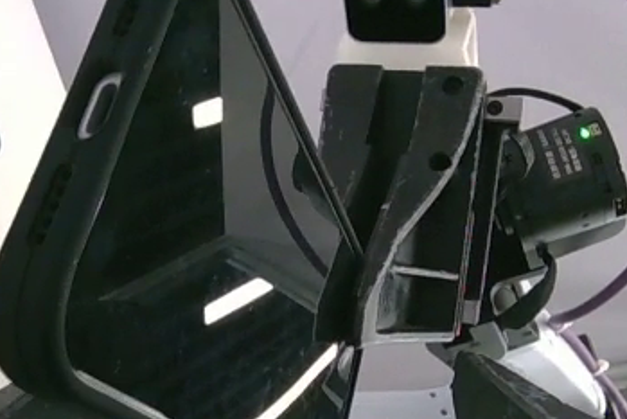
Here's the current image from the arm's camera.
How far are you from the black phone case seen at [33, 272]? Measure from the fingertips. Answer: 7.3 cm
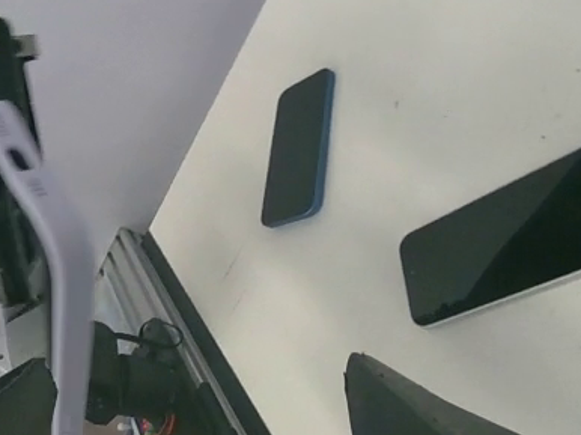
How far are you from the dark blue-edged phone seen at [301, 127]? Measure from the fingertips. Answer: 43.5 cm
